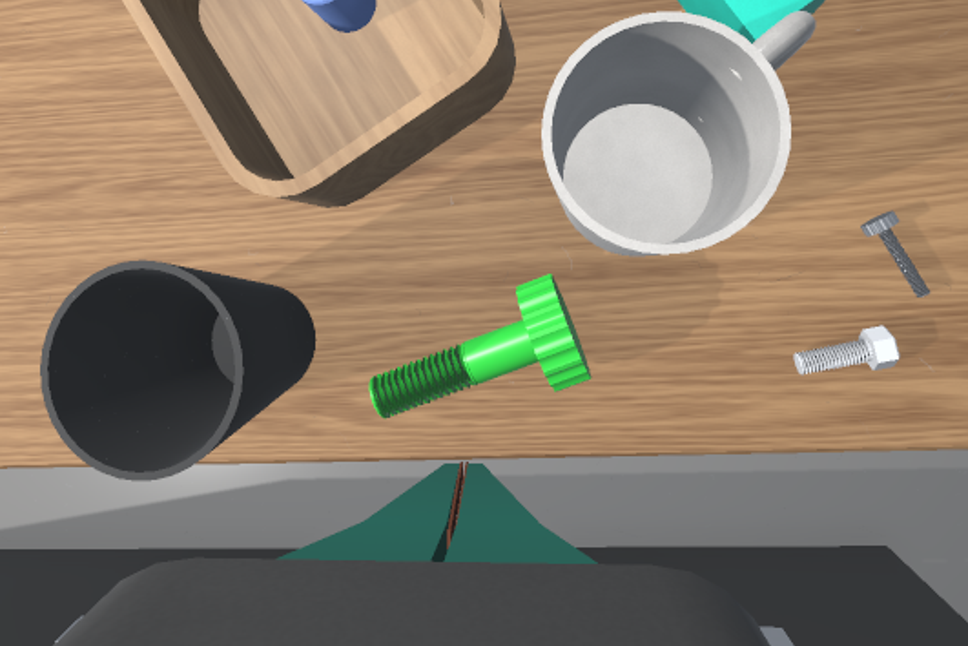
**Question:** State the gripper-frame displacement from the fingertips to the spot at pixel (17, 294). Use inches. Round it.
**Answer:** left 10 inches, then up 1 inch, then forward 8 inches

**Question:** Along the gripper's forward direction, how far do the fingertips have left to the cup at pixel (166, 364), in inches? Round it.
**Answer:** 6 inches

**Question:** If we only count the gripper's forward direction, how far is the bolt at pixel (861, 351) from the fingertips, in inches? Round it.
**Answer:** 5 inches

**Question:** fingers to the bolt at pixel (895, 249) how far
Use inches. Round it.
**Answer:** 9 inches

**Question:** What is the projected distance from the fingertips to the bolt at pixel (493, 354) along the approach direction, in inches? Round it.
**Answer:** 5 inches

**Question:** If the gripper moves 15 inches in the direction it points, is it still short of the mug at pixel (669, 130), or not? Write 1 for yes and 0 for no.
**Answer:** 0

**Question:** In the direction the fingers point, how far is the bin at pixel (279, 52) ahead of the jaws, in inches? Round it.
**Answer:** 7 inches

